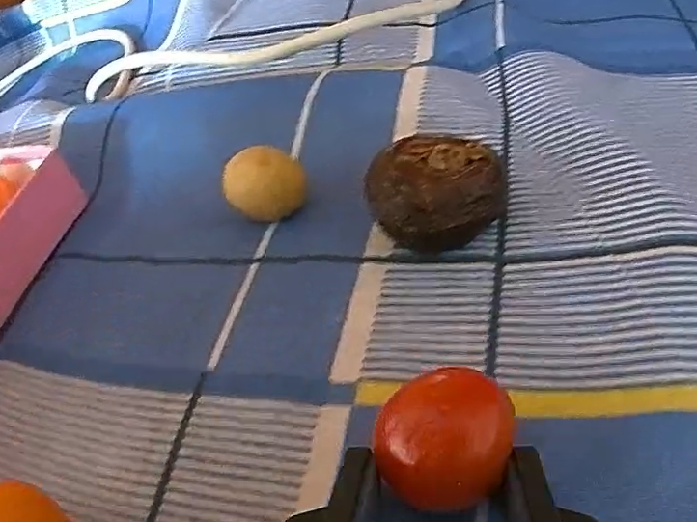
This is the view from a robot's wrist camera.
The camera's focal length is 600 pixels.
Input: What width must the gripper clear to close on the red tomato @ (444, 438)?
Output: 3 cm.
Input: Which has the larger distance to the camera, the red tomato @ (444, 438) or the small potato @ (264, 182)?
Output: The small potato.
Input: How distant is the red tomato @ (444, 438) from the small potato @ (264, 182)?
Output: 11 cm.
